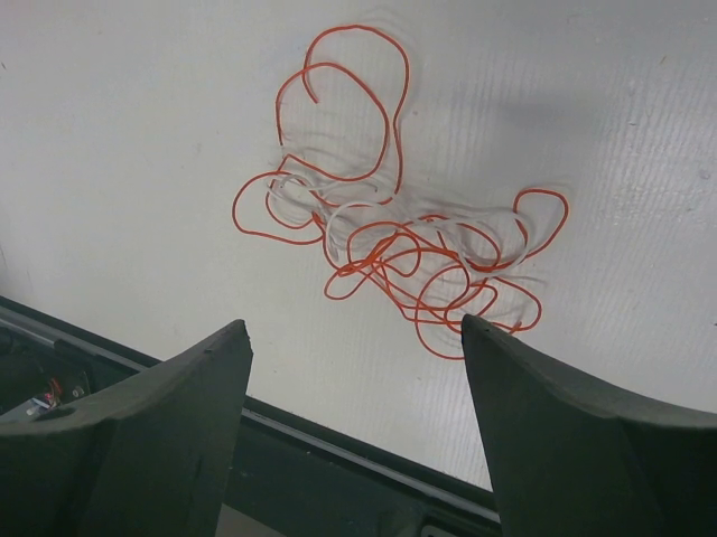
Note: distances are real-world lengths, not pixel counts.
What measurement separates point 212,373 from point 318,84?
0.738ft

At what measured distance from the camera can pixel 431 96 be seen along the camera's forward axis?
25.5 centimetres

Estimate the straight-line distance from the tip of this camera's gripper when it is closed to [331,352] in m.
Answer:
0.211

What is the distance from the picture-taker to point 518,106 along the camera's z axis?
0.239 m

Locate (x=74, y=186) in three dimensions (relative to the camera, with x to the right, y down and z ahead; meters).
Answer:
(-0.272, -0.084, 0.412)

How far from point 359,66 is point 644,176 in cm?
17.2

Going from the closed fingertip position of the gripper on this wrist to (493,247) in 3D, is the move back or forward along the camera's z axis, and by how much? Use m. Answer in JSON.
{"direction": "forward", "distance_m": 0.122}

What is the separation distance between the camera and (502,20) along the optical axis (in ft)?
0.749

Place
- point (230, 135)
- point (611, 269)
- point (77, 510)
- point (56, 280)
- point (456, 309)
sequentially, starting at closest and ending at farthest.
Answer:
point (77, 510)
point (611, 269)
point (456, 309)
point (230, 135)
point (56, 280)

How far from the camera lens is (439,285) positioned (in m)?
0.294

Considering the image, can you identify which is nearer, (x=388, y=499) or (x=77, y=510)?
(x=77, y=510)

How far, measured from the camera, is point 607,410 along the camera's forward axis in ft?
0.232

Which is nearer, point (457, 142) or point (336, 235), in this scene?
point (457, 142)

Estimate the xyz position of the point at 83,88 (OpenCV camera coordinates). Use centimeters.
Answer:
(-23.3, -15.6, 36.4)

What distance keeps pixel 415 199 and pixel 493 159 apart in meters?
0.054

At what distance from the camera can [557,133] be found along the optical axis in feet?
0.774

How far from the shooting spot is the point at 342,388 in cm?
36.3

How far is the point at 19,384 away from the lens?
50.8cm

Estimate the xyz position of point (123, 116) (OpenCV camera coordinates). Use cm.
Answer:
(-19.4, -13.0, 35.6)

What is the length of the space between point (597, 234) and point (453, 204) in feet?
0.274

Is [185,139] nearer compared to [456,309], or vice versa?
[456,309]

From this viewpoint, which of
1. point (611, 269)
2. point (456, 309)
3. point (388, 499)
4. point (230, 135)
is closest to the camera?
point (611, 269)

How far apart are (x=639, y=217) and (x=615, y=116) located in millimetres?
55

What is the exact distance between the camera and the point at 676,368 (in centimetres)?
25.3

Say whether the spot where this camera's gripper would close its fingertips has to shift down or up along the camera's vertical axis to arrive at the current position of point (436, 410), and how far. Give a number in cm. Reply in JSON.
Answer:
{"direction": "down", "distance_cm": 8.6}

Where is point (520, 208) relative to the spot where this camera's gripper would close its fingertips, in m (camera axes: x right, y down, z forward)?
(0.096, -0.056, 0.108)

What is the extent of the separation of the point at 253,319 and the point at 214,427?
27.0 cm
